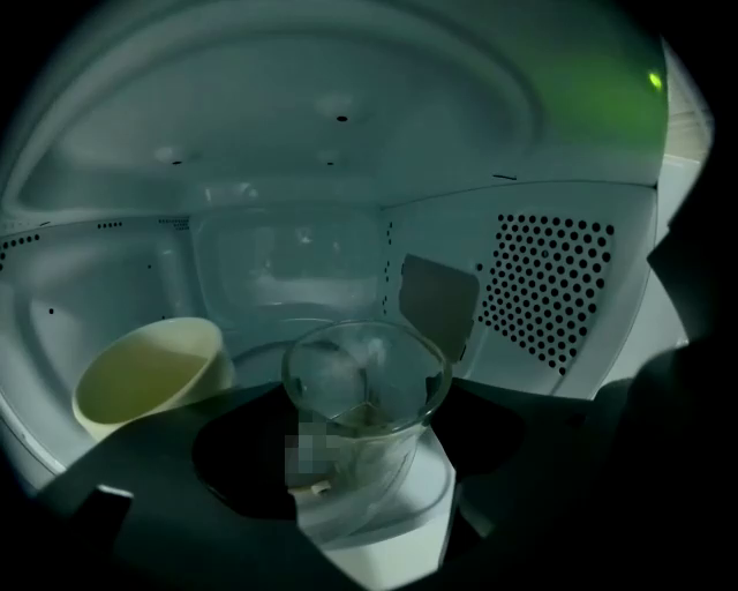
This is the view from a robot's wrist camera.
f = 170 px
- depth gap pixel (397, 308) vs pixel (472, 359): 11.7 cm
- nearest to cam (pixel (509, 278)|pixel (449, 274)): pixel (509, 278)
- pixel (449, 271) camera distance: 12.3 cm
- distance camera to pixel (464, 346): 10.7 cm
- pixel (449, 274) ↔ pixel (449, 271) distance: 0.2 cm
- pixel (216, 269) camera range: 19.5 cm
- d(pixel (216, 269), pixel (509, 278)): 30.4 cm
